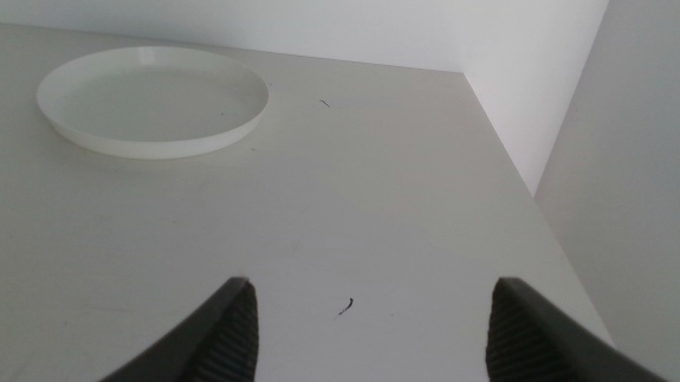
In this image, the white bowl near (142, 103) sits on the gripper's left.
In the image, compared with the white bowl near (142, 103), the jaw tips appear lower.
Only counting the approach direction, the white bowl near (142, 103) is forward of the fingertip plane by 368 millimeters.
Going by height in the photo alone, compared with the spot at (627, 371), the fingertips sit higher.
